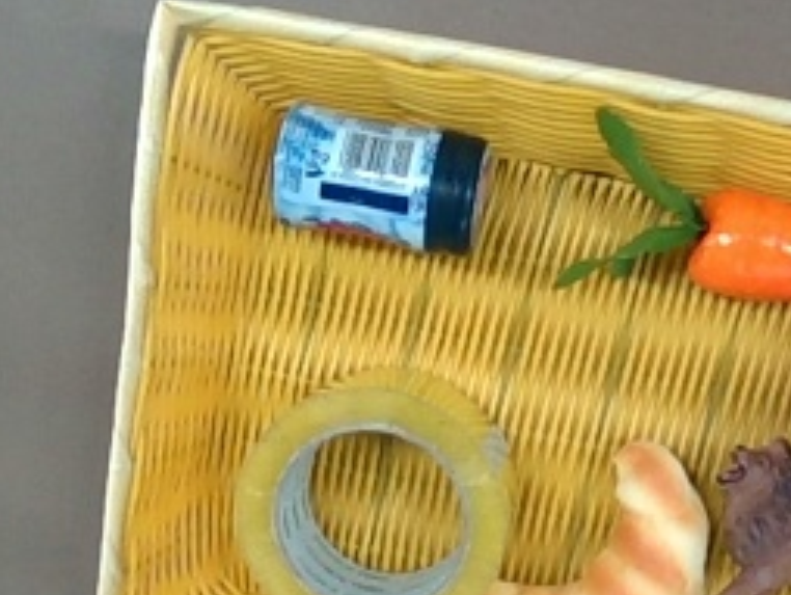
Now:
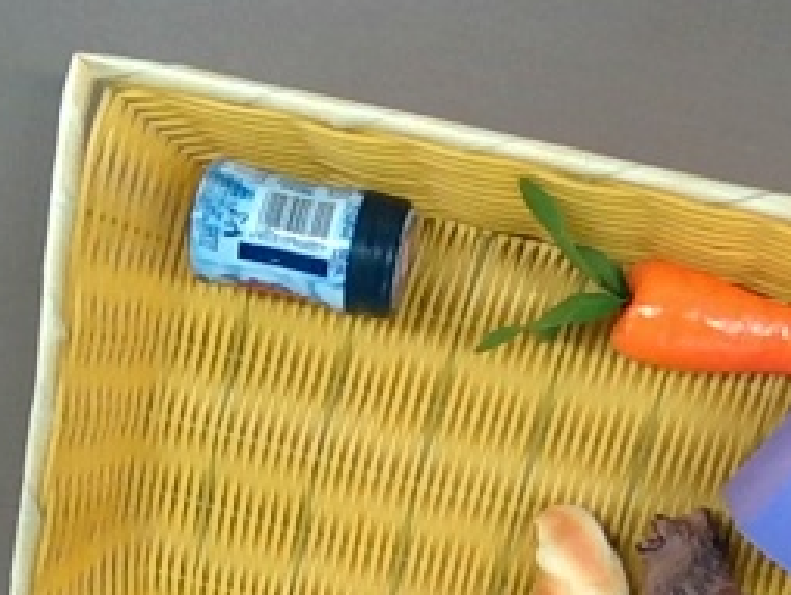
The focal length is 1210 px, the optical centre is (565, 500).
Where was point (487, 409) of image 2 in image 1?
[563, 347]
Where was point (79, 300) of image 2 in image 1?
[165, 247]
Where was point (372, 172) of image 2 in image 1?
[447, 111]
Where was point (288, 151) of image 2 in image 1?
[365, 93]
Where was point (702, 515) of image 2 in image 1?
[781, 446]
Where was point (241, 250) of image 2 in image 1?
[323, 190]
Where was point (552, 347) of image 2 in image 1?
[627, 282]
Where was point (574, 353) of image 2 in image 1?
[649, 287]
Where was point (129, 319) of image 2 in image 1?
[211, 267]
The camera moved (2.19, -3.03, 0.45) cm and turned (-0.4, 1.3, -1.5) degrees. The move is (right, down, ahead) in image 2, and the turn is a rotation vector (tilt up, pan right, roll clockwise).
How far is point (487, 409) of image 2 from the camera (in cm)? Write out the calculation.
Same point in image 1: (563, 347)
Lens distortion: small
Corrected for the turn = (563, 347) rotated by (0.4, -1.3, 1.5) degrees = (540, 338)
Disparity in y = 338 − 409 = -71 px
Pixels from centre = 338 − 500 = -162 px
Depth = (focal length × move down − pixels from centre × move ahead) ÷ disparity = (1210 × (-3.03) − (-162) × 0.45) ÷ (-71) = (-3666.3 − (-72.9)) ÷ (-71) = -3593.4 ÷ (-71) = 50.6 cm
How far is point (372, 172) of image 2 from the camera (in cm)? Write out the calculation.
Same point in image 1: (447, 111)
Lens distortion: small
Corrected for the turn = (447, 111) rotated by (0.4, -1.3, 1.5) degrees = (429, 97)
Disparity in y = 97 − 172 = -75 px
Pixels from centre = 97 − 500 = -403 px
Depth = (focal length × move down − pixels from centre × move ahead) ÷ disparity = (1210 × (-3.03) − (-403) × 0.45) ÷ (-75) = (-3666.3 − (-181.35)) ÷ (-75) = -3484.95 ÷ (-75) = 46.5 cm
